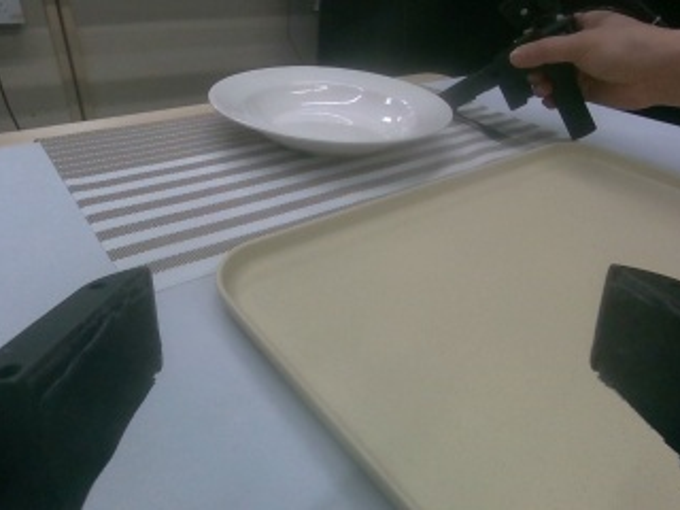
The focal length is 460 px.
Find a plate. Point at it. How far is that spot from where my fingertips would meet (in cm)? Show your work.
Where the fingertips would meet: pixel (366, 285), depth ≈ 11.4 cm
Plate: pixel (328, 100), depth ≈ 47.3 cm
Forward = object depth − fingertip depth = 47.3 − 11.4 = 35.9 cm
Right of the fingertips ≈ -0.9 cm
Down from the fingertips ≈ -16.6 cm
Total distance = √(forward² + right² + down²) = √(35.9² + (-0.9)² + (-16.6)²) = 39.6 cm
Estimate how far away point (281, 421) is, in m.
0.18
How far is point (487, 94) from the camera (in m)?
0.58
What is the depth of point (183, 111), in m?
0.45
